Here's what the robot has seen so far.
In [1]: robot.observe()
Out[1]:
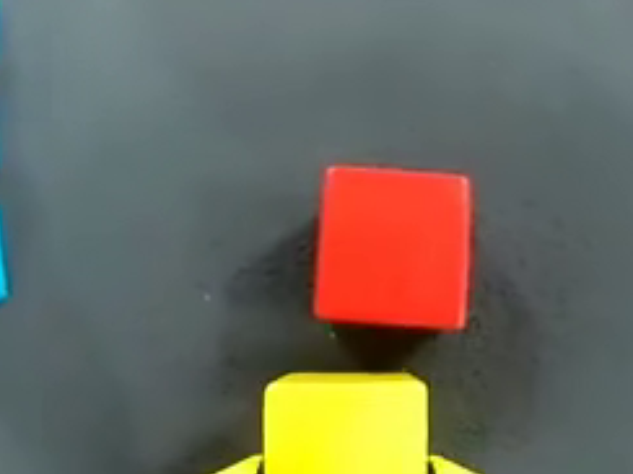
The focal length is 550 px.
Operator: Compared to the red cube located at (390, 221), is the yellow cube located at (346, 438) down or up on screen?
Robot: down
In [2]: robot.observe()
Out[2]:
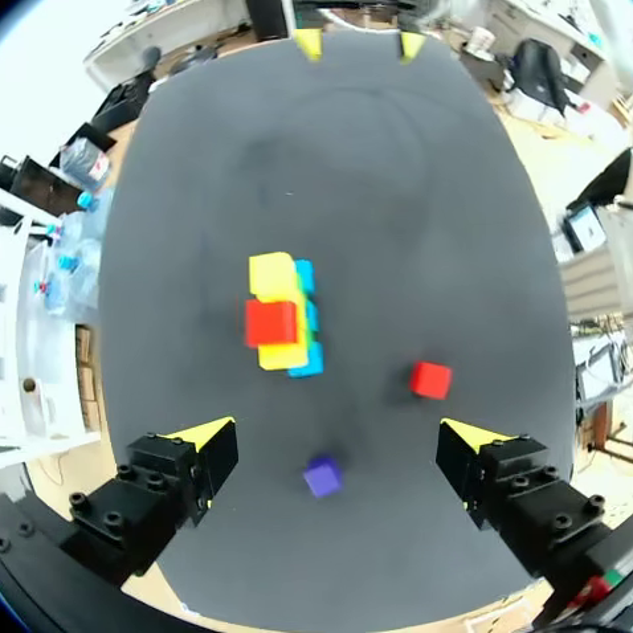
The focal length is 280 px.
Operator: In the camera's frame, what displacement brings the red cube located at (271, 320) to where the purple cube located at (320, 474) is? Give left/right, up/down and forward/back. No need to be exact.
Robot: 3 cm right, then 16 cm down, then 7 cm forward
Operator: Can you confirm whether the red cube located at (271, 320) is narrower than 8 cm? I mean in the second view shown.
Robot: yes
